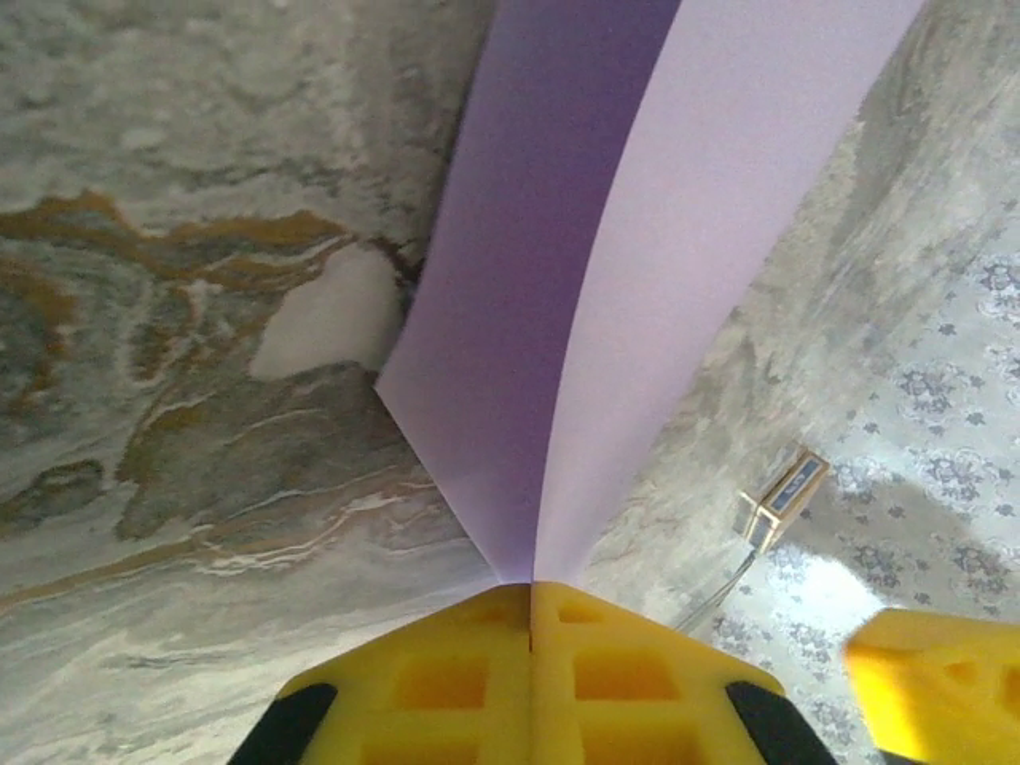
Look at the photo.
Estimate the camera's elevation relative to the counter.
About 5.4 centimetres
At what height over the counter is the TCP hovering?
About 2.9 centimetres
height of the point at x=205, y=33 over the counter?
About 0.0 centimetres
